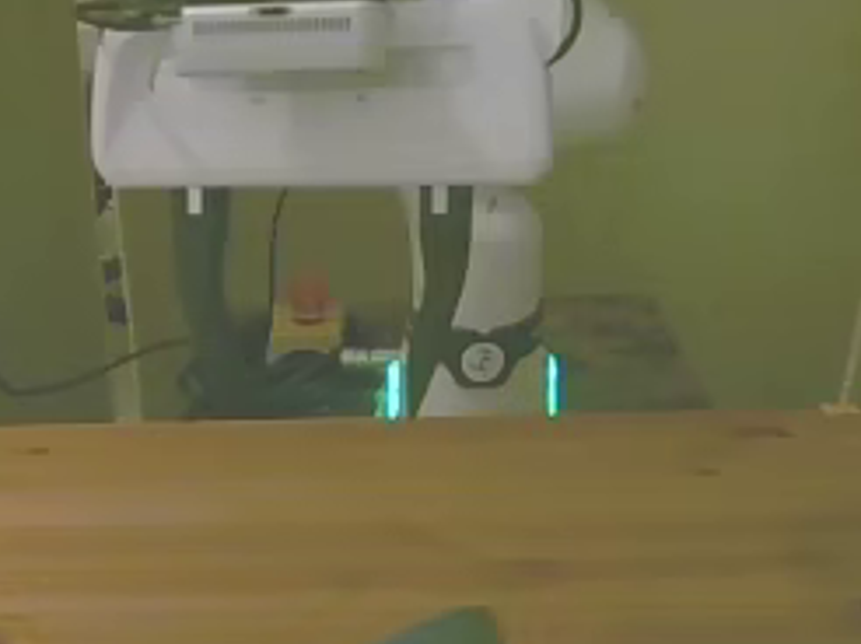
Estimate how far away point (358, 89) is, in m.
0.559
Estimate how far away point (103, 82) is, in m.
0.584
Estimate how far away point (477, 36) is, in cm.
54.1
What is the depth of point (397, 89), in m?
0.554
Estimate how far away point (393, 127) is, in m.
0.557
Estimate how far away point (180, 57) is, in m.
0.580
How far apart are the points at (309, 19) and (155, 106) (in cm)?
7.9
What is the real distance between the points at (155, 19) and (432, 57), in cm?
11.8
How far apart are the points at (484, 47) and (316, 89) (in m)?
0.071
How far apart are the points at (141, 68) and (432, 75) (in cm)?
12.6
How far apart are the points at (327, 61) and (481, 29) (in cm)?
6.5
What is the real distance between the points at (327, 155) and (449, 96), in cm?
5.6
